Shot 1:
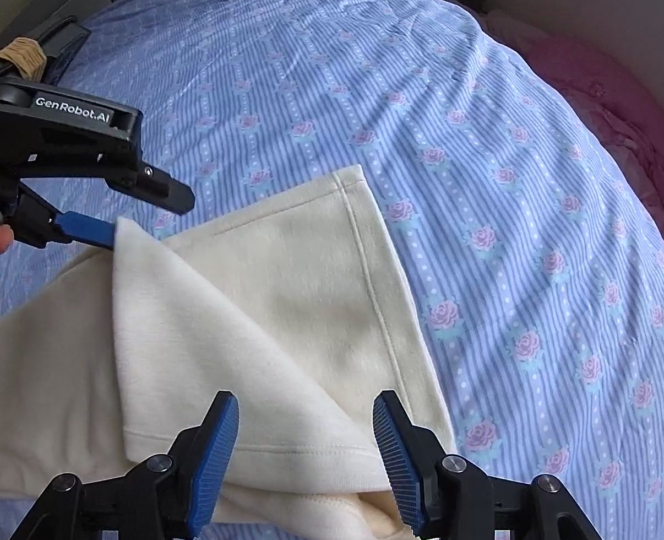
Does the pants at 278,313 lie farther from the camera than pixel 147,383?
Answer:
yep
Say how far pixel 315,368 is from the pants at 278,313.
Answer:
2.0 inches
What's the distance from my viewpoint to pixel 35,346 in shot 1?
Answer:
10.2 inches
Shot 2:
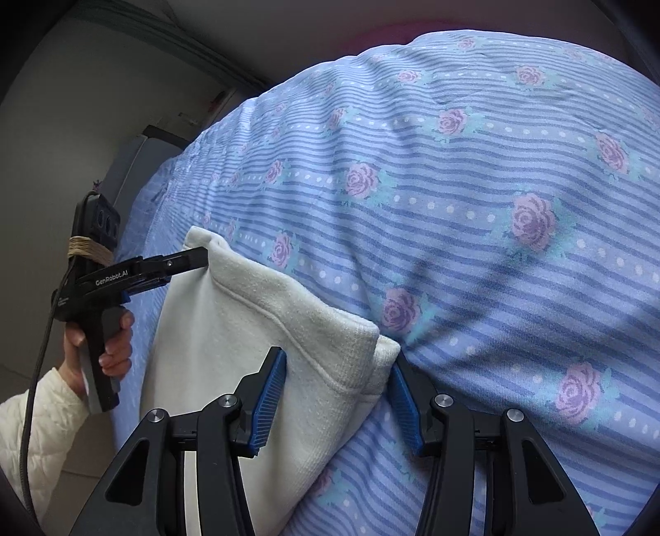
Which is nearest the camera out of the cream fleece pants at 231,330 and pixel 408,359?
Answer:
pixel 408,359
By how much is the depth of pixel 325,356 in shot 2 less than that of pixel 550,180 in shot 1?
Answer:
5.9 inches
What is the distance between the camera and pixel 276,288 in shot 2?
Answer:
5.0 inches
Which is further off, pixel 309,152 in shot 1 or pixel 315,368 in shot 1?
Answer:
pixel 309,152 in shot 1
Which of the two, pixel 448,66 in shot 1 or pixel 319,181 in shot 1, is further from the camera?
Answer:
pixel 448,66 in shot 1
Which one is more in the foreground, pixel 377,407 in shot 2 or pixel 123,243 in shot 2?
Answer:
pixel 377,407 in shot 2
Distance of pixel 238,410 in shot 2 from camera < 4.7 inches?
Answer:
yep
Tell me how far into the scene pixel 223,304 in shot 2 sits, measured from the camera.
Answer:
6.5 inches
